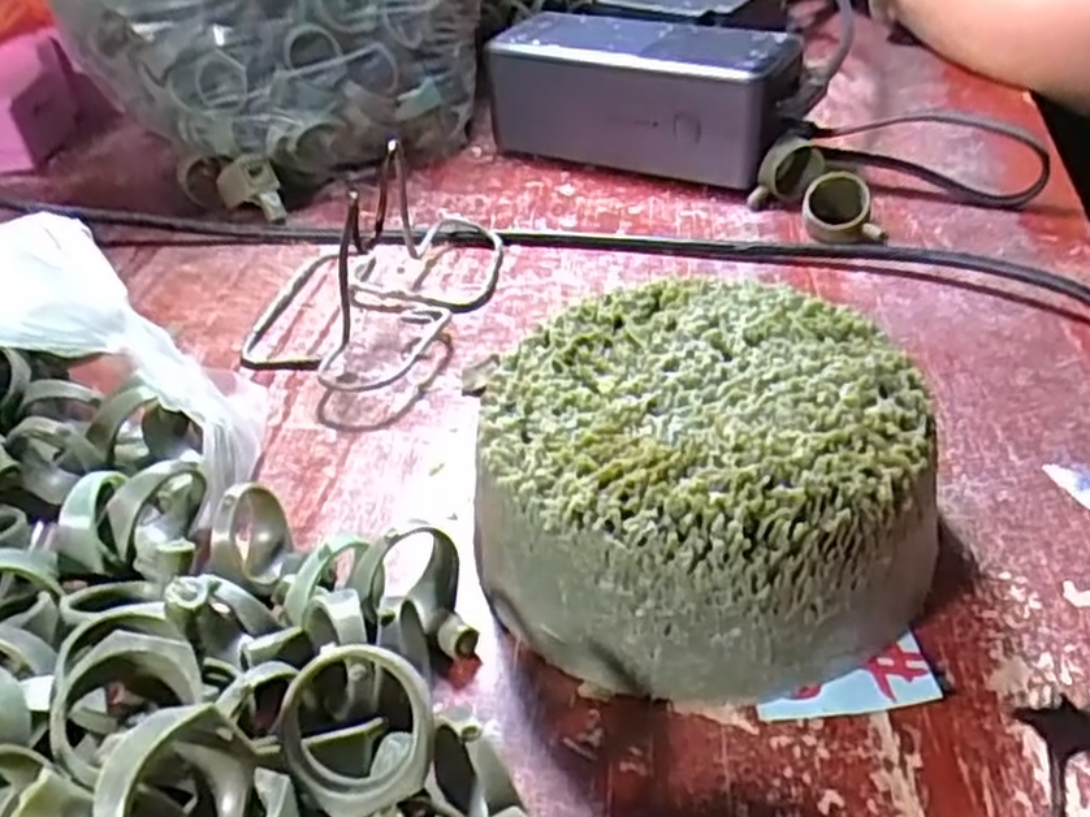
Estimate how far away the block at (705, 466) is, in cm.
21.9
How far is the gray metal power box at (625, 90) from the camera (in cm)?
39.8
